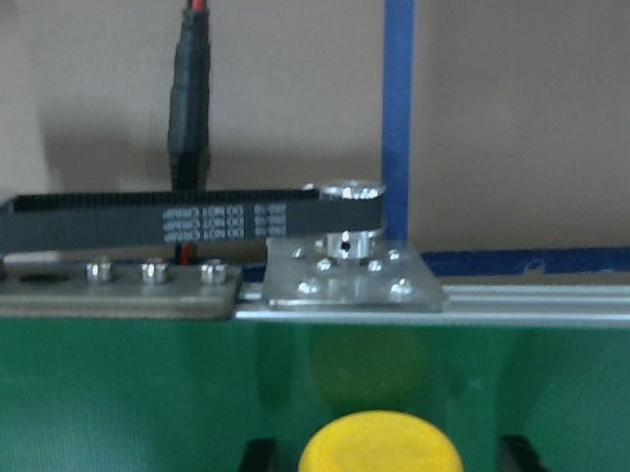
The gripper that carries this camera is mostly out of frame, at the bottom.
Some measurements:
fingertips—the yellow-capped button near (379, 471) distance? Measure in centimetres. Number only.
2.2
